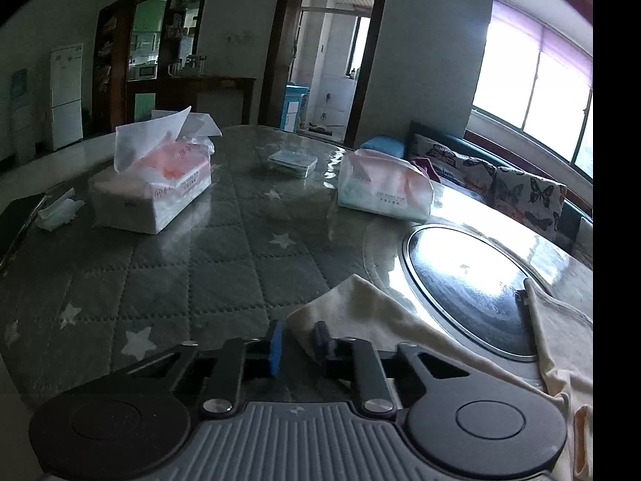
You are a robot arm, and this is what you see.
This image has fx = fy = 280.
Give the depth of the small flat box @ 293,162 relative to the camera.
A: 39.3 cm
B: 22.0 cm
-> A
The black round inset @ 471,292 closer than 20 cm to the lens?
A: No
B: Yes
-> A
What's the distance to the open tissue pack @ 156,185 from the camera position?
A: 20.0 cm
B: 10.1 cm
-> A
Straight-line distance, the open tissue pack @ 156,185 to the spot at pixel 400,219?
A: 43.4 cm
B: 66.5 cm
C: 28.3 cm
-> C
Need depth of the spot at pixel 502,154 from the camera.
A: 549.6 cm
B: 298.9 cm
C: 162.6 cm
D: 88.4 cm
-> C
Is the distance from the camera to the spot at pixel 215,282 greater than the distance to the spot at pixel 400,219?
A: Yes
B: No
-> B
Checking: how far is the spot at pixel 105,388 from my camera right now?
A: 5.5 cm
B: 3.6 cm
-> A
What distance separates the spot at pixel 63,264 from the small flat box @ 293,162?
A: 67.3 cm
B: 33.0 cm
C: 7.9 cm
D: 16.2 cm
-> B
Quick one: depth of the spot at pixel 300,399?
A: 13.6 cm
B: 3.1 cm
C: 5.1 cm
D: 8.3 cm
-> A
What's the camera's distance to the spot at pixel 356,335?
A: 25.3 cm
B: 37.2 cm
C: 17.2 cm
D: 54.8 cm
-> C
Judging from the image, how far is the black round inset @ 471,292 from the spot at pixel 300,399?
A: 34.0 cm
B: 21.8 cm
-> B
